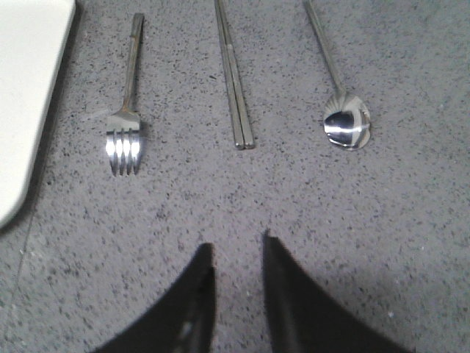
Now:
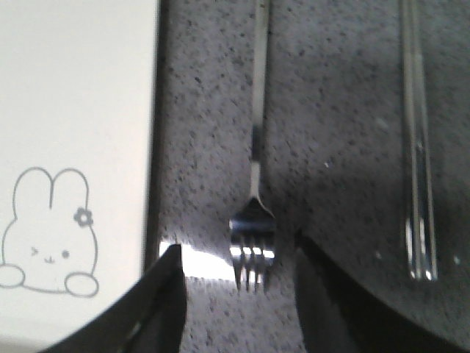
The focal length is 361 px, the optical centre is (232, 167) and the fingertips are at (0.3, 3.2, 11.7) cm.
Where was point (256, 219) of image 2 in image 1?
[126, 118]
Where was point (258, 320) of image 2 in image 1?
[129, 194]
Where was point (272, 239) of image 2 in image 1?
[137, 134]
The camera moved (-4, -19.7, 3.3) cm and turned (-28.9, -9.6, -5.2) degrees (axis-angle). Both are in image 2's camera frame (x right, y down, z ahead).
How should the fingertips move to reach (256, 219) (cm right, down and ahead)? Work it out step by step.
Same point in image 1: (126, 118)
Lens distortion: small
With the camera's turn undone = (126, 118) rotated by (28.9, 9.6, 5.2) degrees = (189, -104)
Shift in y = -104 - 219 = -323 px
Pixels from centre = -104 - 167 = -271 px
Depth = (focal length * move down - pixels from centre * move ahead) / shift = (361 * (-19.7) - (-271) * 3.3) / (-323) = (-7111.7 - (-894.3)) / (-323) = -6217.4 / (-323) = 19.2 cm
Right of the camera = (x - centre x) * depth / focal length = (256 - 232) * 19.2 / 361 = 1.3 cm
Down from the camera = (y - centre y) * depth / focal length = (219 - 167) * 19.2 / 361 = 2.8 cm
Offset = (right, down, depth) - fingertips = (1.3, 2.8, 19.2) - (0.3, 3.2, 11.7) = (1.0, -0.4, 7.5) cm
Between the fingers? no
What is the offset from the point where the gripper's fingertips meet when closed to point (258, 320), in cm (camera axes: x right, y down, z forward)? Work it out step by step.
Same point in image 1: (129, 194)
Lens distortion: small
With the camera's turn undone = (129, 194) rotated by (28.9, 9.6, 5.2) degrees = (193, -4)
Shift in y = -4 - 320 = -324 px
Pixels from centre = -4 - 167 = -171 px
Depth = (focal length * move down - pixels from centre * move ahead) / shift = (361 * (-19.7) - (-171) * 3.3) / (-324) = (-7111.7 - (-564.3)) / (-324) = -6547.4 / (-324) = 20.2 cm
Right of the camera ~ 1.4 cm
Down from the camera ~ 8.4 cm
Offset = (right, down, depth) - fingertips = (1.4, 8.4, 20.2) - (0.3, 3.2, 11.7) = (1.1, 5.2, 8.5) cm
Between the fingers? no
